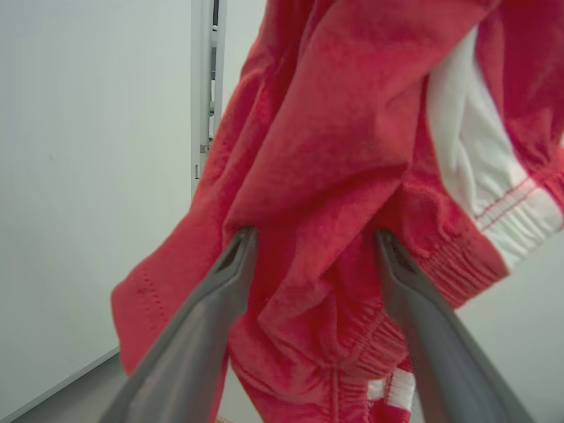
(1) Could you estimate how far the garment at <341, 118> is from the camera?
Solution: Depth: 0.082 m.
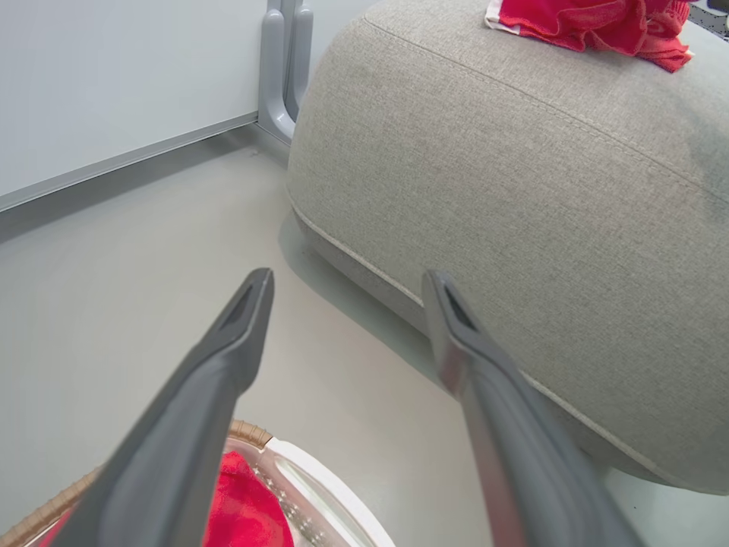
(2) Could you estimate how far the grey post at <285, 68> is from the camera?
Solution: Depth: 0.620 m.
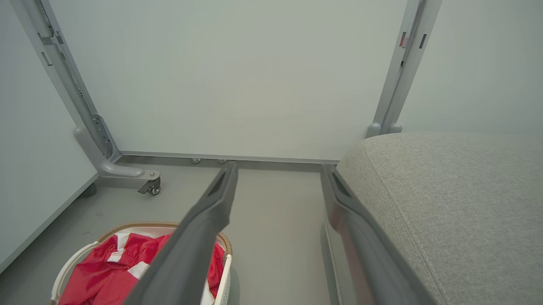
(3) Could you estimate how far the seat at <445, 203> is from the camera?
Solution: Depth: 0.254 m.
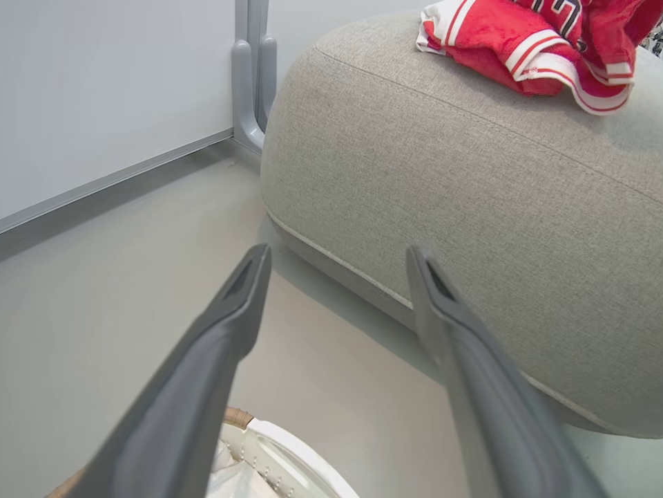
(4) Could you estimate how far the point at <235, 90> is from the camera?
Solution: Depth: 0.603 m.
